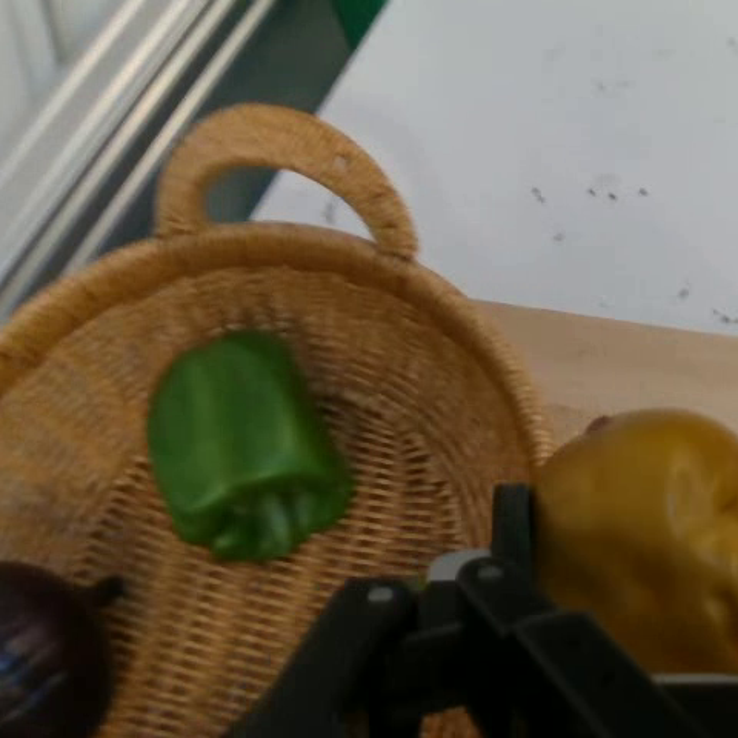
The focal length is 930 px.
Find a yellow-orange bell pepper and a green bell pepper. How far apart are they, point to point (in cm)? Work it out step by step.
Yellow-orange bell pepper: at (669, 538), depth ≈ 15.6 cm
Green bell pepper: at (243, 445), depth ≈ 34.7 cm
Difference in the image plane ≈ 12.2 cm
Depth difference = 34.7 - 15.6 = 19.1 cm
Total distance = √(difference in the image plane² + depth difference²) = √(12.2² + 19.1²) = 22.7 cm
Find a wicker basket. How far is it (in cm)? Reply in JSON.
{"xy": [417, 331], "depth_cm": 38.6}
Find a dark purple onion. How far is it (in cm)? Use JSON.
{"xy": [39, 669], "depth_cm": 32.7}
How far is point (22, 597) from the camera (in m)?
0.335
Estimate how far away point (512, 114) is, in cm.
50.3
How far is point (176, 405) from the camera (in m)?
0.364
